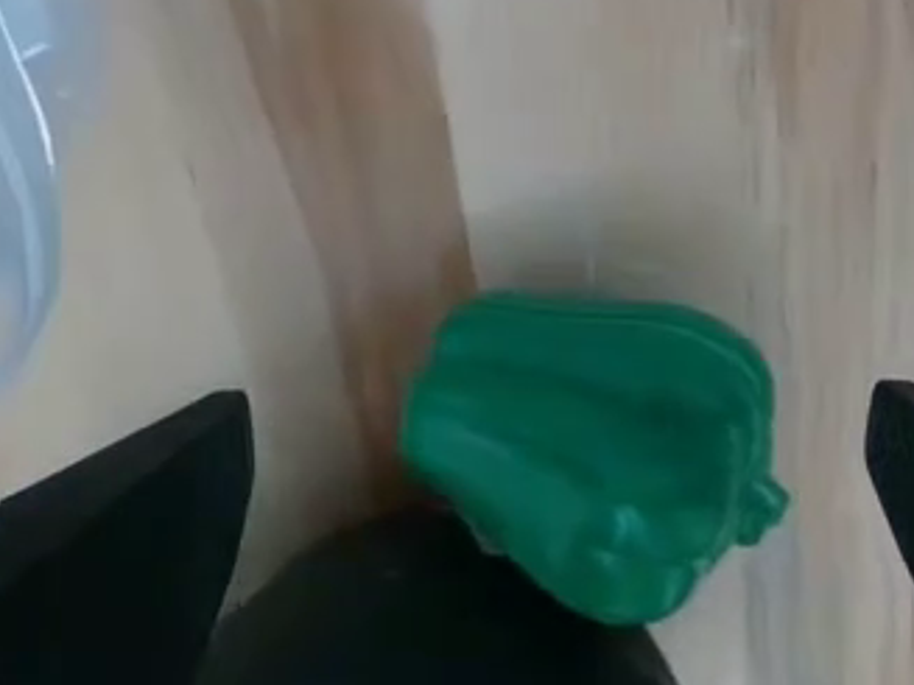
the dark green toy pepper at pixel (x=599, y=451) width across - 57 mm
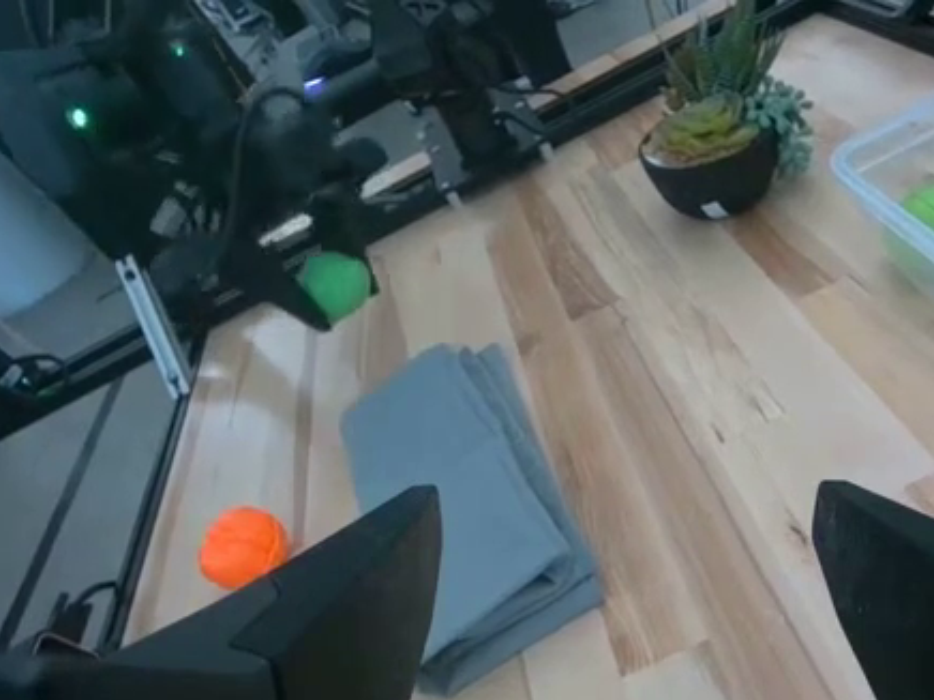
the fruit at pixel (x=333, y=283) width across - 43 mm
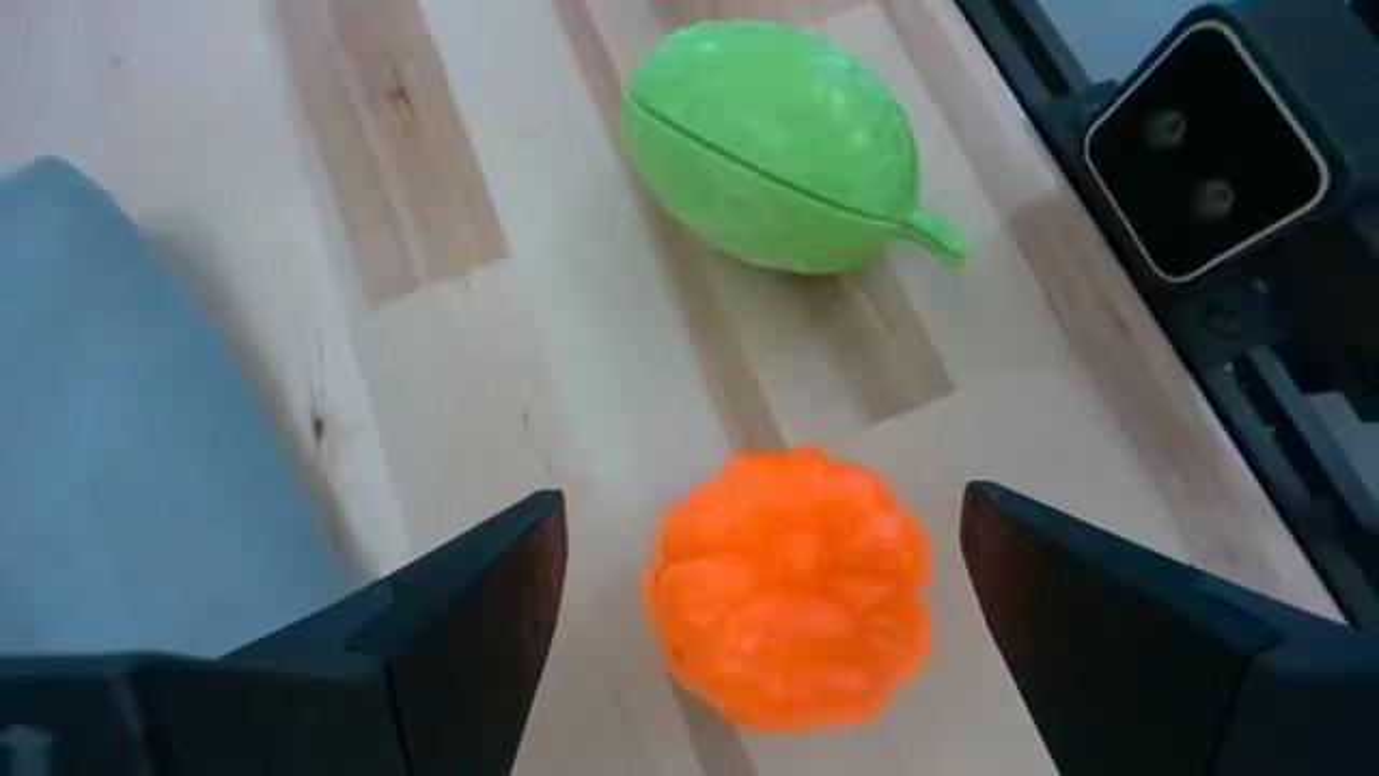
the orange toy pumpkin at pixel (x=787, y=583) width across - 50 mm
